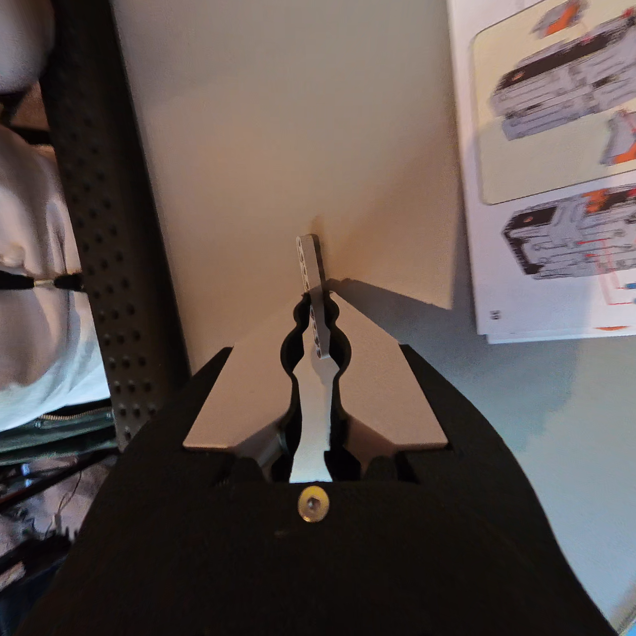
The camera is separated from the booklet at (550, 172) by 105 millimeters.
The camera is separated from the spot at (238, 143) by 173 millimeters.
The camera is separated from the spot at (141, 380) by 221 millimeters.
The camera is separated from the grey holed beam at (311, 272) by 146 millimeters.
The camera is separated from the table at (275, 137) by 160 millimeters.
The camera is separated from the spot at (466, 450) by 63 millimeters.
